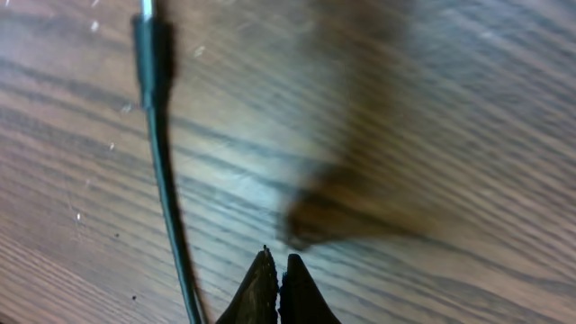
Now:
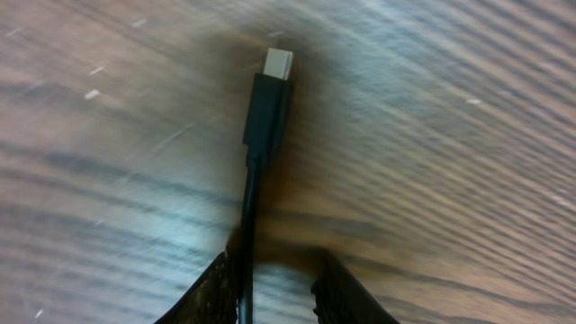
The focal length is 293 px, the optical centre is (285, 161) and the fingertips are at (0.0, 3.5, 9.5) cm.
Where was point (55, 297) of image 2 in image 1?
[88, 205]
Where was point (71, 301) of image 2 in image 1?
[99, 210]
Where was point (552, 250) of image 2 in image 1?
[570, 223]
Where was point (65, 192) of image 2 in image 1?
[84, 117]
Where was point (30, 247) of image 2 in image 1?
[65, 161]
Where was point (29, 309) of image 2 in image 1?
[72, 211]
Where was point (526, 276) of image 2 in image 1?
[531, 247]
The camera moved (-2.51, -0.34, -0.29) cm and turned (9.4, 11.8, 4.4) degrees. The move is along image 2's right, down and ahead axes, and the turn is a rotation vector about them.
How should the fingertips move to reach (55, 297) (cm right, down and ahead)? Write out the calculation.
Same point in image 1: (88, 205)
Lens distortion: small
Without the rotation = (88, 205) rotated by (-9.4, -11.8, -4.4) degrees = (-22, 292)
Disparity in x = -22 - 55 = -77 px
Pixels from centre = -22 - 285 = -307 px
Depth = (focal length × move right - pixels from centre × move ahead) / disparity = (293 × (-2.51) - (-307) × (-0.29)) / (-77) = (-735.43 - 89.03) / (-77) = -824.46 / (-77) = 10.7 cm
Right of the camera ≈ -8.5 cm
Down from the camera ≈ 5.1 cm
From the fingertips = (right, down, depth) - fingertips = (-8.5, 5.1, 10.7) - (0.0, 3.5, 9.5) = (-8.5, 1.6, 1.2) cm
Is that point where the fingertips would close? no
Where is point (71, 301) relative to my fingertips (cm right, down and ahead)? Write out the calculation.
Same point in image 1: (99, 210)
Lens distortion: small
Without the rotation = (99, 210) rotated by (-9.4, -11.8, -4.4) degrees = (-6, 296)
Disparity in x = -6 - 71 = -77 px
Pixels from centre = -6 - 285 = -291 px
Depth = (focal length × move right - pixels from centre × move ahead) / disparity = (293 × (-2.51) - (-291) × (-0.29)) / (-77) = (-735.43 - 84.39) / (-77) = -819.82 / (-77) = 10.6 cm
Right of the camera = (x - centre x) × depth / focal length = (71 - 285) × 10.6 / 293 = -7.7 cm
Down from the camera = (y - centre y) × depth / focal length = (301 - 161) × 10.6 / 293 = 5.1 cm
From the fingertips = (right, down, depth) - fingertips = (-7.7, 5.1, 10.6) - (0.0, 3.5, 9.5) = (-7.7, 1.6, 1.1) cm
Is that point where the fingertips would close? no
